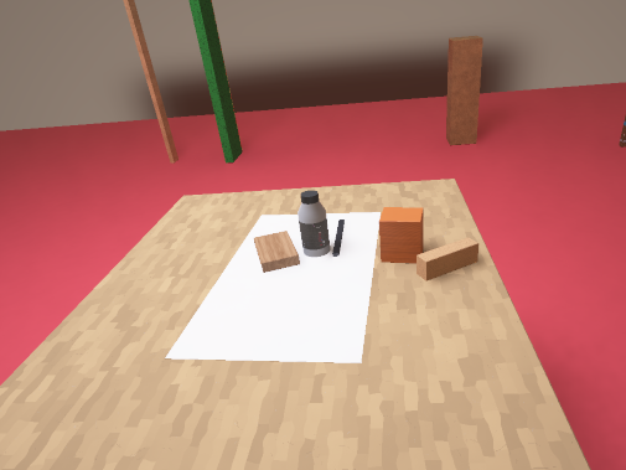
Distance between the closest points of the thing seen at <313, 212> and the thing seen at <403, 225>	9.7 centimetres
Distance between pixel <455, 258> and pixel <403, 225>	9.6 centimetres
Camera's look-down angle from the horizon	27 degrees
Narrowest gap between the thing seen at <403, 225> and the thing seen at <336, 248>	7.6 centimetres
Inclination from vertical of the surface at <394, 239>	0 degrees
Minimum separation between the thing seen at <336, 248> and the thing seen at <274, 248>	5.9 centimetres
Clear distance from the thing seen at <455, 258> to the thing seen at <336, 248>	14.5 centimetres
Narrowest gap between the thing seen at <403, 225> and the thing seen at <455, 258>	2.2 centimetres
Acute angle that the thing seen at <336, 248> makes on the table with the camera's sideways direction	82 degrees
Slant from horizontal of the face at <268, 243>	0 degrees
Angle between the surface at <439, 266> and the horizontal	90 degrees
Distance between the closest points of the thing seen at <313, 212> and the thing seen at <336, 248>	0.7 centimetres
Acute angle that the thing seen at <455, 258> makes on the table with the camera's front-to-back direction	71 degrees
